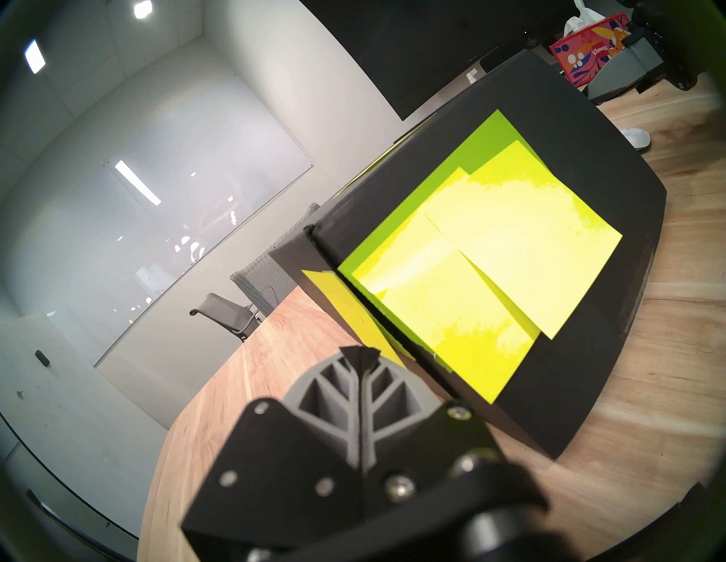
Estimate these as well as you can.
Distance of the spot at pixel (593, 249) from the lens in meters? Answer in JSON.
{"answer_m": 0.13}
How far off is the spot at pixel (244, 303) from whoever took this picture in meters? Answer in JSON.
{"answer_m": 2.51}
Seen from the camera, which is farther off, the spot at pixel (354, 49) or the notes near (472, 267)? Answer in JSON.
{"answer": "spot at pixel (354, 49)"}
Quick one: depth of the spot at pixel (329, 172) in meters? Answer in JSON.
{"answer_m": 2.68}
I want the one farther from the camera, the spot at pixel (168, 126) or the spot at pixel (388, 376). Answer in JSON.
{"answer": "spot at pixel (168, 126)"}
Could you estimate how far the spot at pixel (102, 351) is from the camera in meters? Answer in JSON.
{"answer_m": 1.99}
